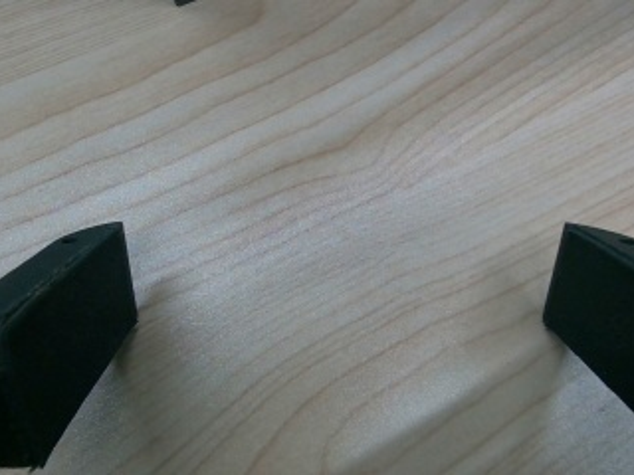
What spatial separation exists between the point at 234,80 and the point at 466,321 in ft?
0.380

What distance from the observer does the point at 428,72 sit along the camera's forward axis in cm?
16.5

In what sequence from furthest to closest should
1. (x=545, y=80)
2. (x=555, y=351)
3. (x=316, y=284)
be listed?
(x=545, y=80) > (x=316, y=284) > (x=555, y=351)

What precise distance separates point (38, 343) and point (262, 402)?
0.198ft

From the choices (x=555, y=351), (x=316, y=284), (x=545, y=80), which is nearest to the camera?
(x=555, y=351)

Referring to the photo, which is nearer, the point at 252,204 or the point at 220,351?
the point at 220,351

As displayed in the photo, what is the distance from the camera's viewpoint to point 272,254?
0.128m

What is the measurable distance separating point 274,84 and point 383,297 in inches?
3.51

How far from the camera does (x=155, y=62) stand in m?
0.161

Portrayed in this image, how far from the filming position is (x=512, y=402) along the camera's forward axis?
113 millimetres

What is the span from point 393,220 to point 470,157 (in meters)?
0.038

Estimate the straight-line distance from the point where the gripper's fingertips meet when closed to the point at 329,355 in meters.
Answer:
0.030

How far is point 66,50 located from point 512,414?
0.194 m

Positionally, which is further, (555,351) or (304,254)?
(304,254)

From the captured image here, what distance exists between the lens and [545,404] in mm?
113

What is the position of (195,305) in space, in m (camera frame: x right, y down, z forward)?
(-0.034, 0.019, 0.120)

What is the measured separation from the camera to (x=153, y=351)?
0.113 m

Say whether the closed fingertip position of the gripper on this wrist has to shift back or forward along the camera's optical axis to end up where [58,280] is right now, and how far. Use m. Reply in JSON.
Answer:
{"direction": "back", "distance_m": 0.044}

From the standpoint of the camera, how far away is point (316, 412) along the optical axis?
0.109 metres

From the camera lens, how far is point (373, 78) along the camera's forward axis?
0.163m

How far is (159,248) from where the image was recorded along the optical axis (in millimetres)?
127

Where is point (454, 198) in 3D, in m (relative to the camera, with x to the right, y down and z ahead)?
(0.044, -0.012, 0.140)

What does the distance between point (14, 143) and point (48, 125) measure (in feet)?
0.040

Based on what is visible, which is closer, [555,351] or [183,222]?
[555,351]

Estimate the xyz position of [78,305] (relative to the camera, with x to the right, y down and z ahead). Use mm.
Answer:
(-41, 12, 72)

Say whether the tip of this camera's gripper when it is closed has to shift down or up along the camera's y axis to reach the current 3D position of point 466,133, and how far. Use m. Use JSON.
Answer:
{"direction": "up", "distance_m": 0.039}

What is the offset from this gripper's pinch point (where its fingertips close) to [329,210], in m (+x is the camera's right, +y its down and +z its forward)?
(-0.003, -0.011, 0.024)
